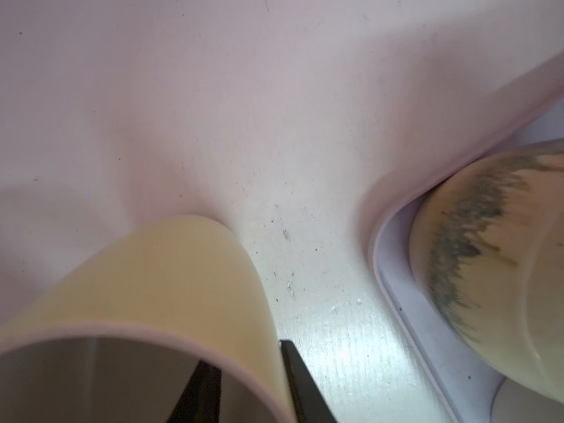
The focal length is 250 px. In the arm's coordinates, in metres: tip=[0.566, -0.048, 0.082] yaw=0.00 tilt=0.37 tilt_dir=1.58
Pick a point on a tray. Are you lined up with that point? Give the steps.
Tray: at (465, 379)
Where the gripper would land: (248, 290)
Offset right in the image ~ 0.143 m
Offset up in the image ~ -0.058 m
Image right, in the arm's axes = (cos(yaw), sin(yaw)) = (cos(0.00), sin(0.00)) = (1.000, 0.000)
Image up, in the arm's axes = (-sin(yaw), cos(yaw)) = (0.000, 1.000)
Move = offset right * image right + offset up * image up = 0.143 * (1.000, 0.000) + (-0.058) * (0.000, 1.000) = (0.143, -0.058) m
Target = tip + move = (0.566, -0.048) + (0.143, -0.058) = (0.709, -0.106) m
Length of the move = sqrt(0.143**2 + (-0.058)**2) = 0.154 m
Lined up (within 0.02 m)? 0.154 >= 0.02, so no
